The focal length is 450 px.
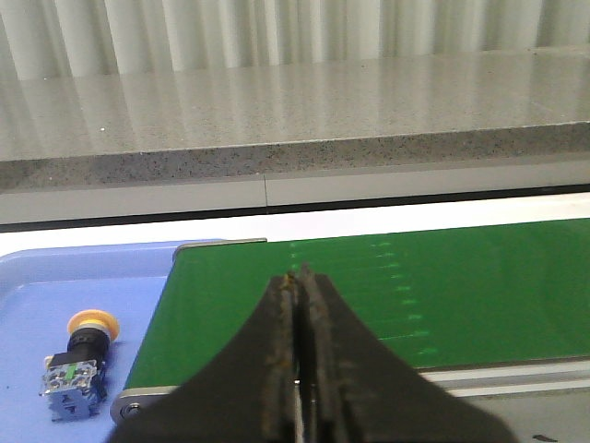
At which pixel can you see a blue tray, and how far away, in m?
(55,278), 0.463 m

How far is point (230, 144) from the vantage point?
544mm

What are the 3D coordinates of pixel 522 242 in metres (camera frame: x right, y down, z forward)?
(0.178, 0.032, 0.357)

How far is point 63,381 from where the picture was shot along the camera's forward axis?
1.015 ft

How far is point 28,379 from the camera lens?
0.35 m

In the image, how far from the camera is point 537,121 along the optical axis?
0.55 m

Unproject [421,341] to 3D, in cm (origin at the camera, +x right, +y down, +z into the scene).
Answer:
(7.5, 8.3, 26.9)

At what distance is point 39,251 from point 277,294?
1.451 feet

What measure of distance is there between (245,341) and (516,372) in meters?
0.22

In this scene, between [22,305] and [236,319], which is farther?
[22,305]

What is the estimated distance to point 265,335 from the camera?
8.7cm

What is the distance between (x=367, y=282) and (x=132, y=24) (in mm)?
893

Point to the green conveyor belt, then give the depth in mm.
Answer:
(387, 295), 310 mm

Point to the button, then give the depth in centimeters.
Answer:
[79, 354], 32.9 centimeters

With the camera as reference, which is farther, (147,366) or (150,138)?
(150,138)

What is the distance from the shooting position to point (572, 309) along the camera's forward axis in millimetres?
284

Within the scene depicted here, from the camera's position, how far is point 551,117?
0.56m

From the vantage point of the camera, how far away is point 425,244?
364mm

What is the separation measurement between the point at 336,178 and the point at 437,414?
0.51 meters

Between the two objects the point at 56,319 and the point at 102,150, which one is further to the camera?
the point at 102,150
